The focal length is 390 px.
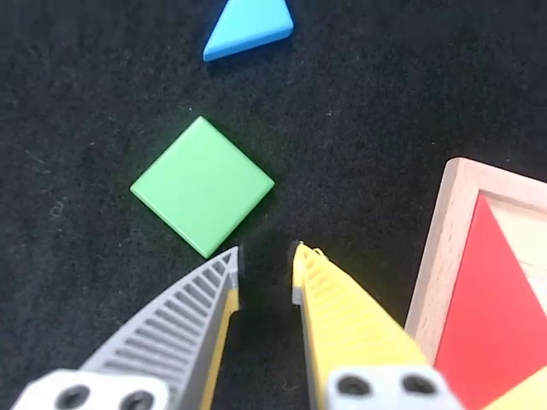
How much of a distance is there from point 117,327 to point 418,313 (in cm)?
10.7

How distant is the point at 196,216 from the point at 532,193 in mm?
130

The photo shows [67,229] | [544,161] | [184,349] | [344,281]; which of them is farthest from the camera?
[544,161]

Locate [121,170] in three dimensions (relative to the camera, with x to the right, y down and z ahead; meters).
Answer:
(-0.050, -0.010, 0.137)

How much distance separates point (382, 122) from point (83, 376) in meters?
0.13

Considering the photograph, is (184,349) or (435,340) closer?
(184,349)

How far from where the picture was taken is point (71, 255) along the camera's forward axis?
13.3cm

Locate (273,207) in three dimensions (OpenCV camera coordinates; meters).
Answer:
(0.003, 0.003, 0.143)

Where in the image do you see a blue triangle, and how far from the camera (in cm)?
(249, 26), 13.8 cm

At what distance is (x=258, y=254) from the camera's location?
0.14 metres

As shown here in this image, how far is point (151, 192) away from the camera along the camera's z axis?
12.9 centimetres

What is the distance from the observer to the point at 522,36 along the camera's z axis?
159 millimetres

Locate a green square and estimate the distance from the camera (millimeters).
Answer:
[202, 184], 131 millimeters

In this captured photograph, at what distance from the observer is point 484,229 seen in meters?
0.15

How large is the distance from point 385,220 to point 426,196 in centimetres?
1.9

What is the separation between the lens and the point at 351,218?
146 millimetres

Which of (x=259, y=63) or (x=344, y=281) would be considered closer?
(x=344, y=281)

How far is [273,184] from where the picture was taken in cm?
13.5

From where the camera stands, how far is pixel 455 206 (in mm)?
145
